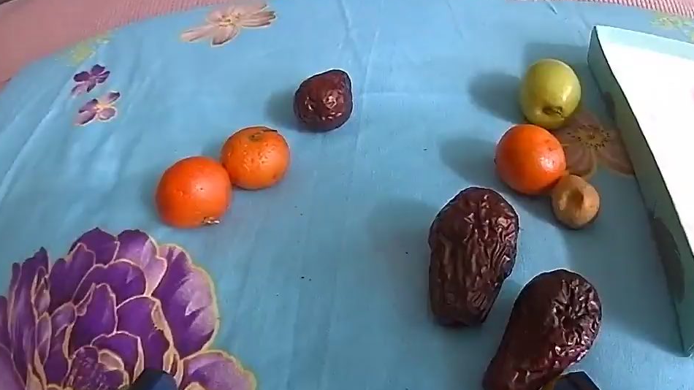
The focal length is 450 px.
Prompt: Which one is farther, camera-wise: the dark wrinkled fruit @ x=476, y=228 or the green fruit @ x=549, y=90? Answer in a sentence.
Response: For the dark wrinkled fruit @ x=476, y=228 versus the green fruit @ x=549, y=90, the deeper object is the green fruit.

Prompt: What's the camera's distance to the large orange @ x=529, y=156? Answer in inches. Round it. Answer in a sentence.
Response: From where the picture was taken, the large orange @ x=529, y=156 is about 8 in away.

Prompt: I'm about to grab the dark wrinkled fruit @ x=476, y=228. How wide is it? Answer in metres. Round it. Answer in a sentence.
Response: Edge to edge, the dark wrinkled fruit @ x=476, y=228 spans 0.03 m.

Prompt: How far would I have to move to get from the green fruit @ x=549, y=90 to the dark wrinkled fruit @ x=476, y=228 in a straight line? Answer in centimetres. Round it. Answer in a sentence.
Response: From the green fruit @ x=549, y=90 to the dark wrinkled fruit @ x=476, y=228 it is 12 cm.

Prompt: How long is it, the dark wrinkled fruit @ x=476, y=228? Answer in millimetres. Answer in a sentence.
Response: The overall length of the dark wrinkled fruit @ x=476, y=228 works out to 55 mm.

